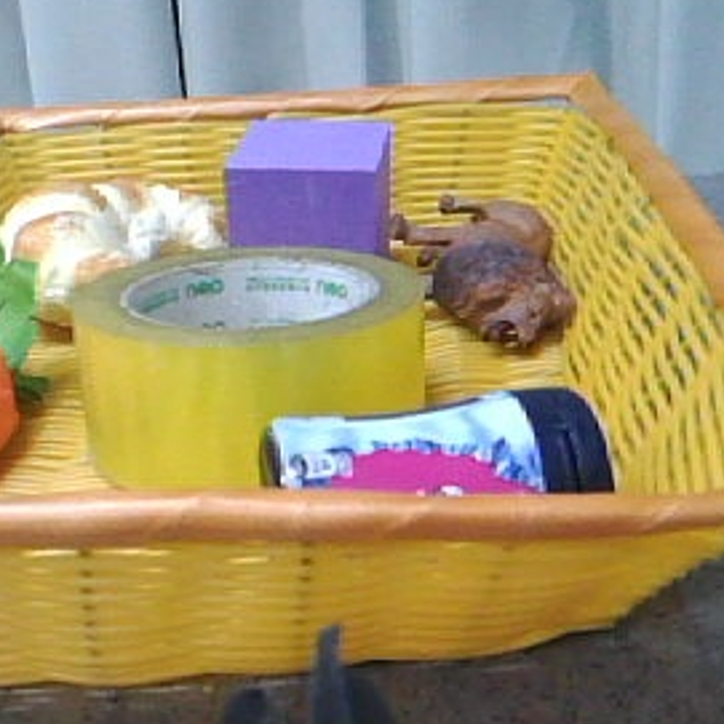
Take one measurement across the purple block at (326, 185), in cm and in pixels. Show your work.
Physical span: about 6.2 cm
Edges: (227, 181), (387, 188)
Apparent span = sqrt((387 - 227)^2 + (188 - 181)^2) = 160 px
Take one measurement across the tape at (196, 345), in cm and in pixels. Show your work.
Physical span: about 10.1 cm
Edges: (85, 383), (422, 349)
Apparent span = sqrt((422 - 85)^2 + (383 - 349)^2) = 339 px
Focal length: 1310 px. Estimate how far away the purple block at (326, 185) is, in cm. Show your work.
Distance = focal length * physical span / apparent span = 1310 * 6.2 / 160 = 50.8 cm
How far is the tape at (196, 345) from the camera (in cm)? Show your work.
Distance = focal length * physical span / apparent span = 1310 * 10.1 / 339 = 39.0 cm
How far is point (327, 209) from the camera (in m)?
0.505
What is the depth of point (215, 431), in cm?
37.4
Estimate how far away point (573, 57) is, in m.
0.745
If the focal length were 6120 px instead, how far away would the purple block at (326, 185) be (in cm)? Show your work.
Distance = focal length * physical span / apparent span = 6120 * 6.2 / 160 = 237.2 cm
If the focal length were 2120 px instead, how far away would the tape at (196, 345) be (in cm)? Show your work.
Distance = focal length * physical span / apparent span = 2120 * 10.1 / 339 = 63.2 cm
